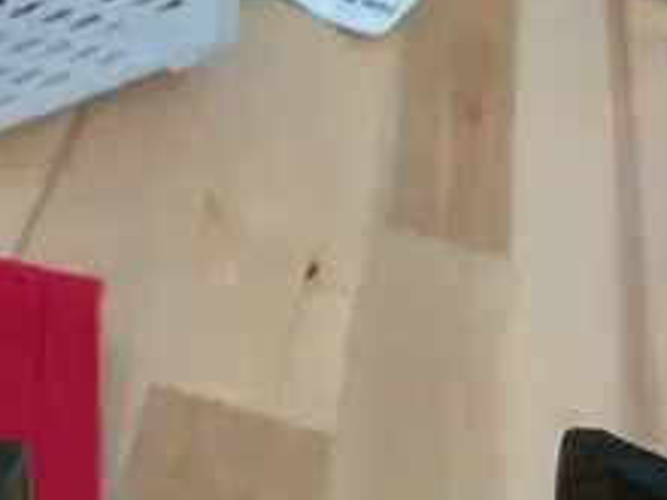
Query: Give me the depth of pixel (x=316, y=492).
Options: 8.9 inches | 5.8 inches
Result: 8.9 inches
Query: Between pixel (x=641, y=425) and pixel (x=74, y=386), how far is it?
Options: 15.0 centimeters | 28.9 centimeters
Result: 15.0 centimeters
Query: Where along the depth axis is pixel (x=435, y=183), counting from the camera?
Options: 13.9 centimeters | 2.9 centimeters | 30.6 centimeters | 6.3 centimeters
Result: 30.6 centimeters
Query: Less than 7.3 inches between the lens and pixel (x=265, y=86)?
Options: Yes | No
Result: No
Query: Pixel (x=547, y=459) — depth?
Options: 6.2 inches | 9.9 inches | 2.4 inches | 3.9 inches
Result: 9.9 inches
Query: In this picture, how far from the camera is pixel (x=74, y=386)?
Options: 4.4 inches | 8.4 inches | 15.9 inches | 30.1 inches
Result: 8.4 inches
